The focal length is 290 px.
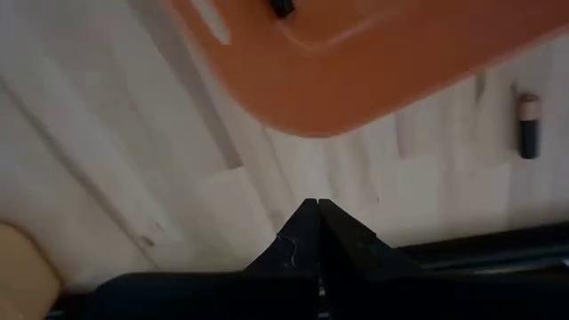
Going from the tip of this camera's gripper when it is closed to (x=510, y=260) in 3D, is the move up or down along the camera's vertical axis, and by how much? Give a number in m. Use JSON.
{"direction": "down", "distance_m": 0.060}

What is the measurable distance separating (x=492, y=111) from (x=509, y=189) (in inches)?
2.72

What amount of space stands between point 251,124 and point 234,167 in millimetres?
40

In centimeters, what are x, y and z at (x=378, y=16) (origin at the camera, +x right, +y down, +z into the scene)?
(5.0, -7.9, 15.6)

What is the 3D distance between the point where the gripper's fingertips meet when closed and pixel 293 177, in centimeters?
11.4

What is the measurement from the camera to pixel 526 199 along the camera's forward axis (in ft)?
0.707

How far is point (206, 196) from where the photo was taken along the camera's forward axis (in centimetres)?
24.2

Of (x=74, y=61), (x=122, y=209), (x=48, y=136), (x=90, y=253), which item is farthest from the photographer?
(x=90, y=253)

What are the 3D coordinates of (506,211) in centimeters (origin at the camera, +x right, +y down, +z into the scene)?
(17.1, 3.8, 22.3)

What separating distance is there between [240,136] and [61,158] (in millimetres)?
153

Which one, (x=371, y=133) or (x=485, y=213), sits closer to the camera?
(x=371, y=133)

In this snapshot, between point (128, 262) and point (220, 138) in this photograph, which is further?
point (128, 262)

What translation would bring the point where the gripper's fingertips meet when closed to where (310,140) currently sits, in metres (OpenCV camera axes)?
(0.007, -0.033, 0.097)

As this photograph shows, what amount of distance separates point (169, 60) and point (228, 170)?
88mm

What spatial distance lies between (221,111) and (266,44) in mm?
62

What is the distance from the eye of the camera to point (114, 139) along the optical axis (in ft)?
0.719

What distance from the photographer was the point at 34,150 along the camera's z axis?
9.12 inches

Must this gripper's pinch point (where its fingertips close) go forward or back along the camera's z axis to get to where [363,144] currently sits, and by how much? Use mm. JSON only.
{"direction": "forward", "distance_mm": 95}

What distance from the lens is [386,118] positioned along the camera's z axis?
0.193 m

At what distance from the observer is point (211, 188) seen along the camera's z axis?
237 mm

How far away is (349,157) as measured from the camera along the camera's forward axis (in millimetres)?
211

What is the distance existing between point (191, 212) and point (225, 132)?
88 mm

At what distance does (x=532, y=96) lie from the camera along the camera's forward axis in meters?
0.177

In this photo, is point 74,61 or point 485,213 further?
point 485,213

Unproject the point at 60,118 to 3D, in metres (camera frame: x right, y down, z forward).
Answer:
(-0.169, -0.032, 0.214)

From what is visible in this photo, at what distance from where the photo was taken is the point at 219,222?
25.6cm

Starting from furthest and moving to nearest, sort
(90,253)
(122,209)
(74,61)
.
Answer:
1. (90,253)
2. (122,209)
3. (74,61)
